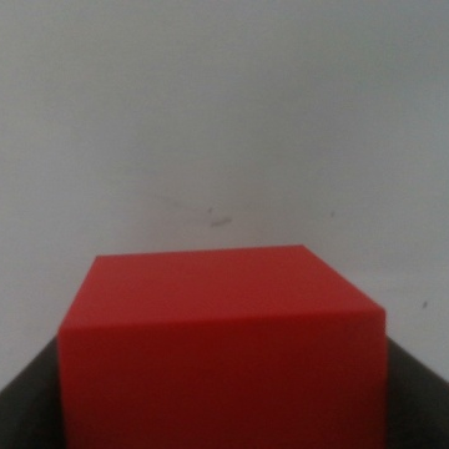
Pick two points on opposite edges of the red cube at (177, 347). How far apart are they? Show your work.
True span: about 5.5 cm
Edge pixels: (59, 347), (386, 347)
Apparent span = 386 - 59 = 327 px
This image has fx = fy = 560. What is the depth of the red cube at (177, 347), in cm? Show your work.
Depth = focal length * true span / apparent span = 560 * 5.5 / 327 = 9.4 cm
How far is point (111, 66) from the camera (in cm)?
15.8
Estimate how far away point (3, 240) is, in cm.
16.2
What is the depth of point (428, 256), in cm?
16.8
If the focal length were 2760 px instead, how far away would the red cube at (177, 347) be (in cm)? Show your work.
Depth = focal length * true span / apparent span = 2760 * 5.5 / 327 = 46.4 cm
